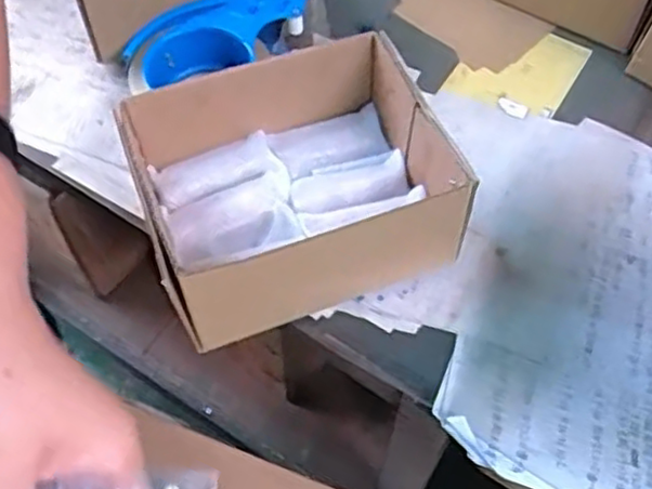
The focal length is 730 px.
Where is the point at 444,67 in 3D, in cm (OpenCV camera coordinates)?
(10.4, -15.3, 62.4)

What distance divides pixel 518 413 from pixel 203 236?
23.0 centimetres

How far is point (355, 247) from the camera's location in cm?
42.6

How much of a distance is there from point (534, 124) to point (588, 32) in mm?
115

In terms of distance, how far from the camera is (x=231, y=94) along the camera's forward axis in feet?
1.59

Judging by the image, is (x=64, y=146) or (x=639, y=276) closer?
(x=639, y=276)

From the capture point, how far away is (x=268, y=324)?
45.9 centimetres

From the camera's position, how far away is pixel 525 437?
0.44 meters

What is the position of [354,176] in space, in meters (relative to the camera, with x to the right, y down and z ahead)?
(0.021, -0.047, 0.506)

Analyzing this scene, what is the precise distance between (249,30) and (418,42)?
16.2 cm

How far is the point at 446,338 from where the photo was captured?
47.5 cm

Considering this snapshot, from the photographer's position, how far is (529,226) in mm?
515

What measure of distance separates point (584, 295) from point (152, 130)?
0.32 m

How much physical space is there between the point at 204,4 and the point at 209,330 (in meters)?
0.27

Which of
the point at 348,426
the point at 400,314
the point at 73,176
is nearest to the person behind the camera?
the point at 400,314

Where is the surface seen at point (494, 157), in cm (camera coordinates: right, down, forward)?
(13.0, -6.7, 55.2)

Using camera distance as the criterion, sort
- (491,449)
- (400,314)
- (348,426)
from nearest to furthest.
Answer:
(491,449) < (400,314) < (348,426)

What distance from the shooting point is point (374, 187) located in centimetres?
49.8

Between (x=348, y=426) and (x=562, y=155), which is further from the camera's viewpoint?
(x=348, y=426)

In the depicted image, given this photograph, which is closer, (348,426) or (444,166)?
(444,166)

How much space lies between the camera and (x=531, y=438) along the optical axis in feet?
1.45

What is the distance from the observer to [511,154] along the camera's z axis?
1.818ft

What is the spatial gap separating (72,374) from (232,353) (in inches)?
22.78
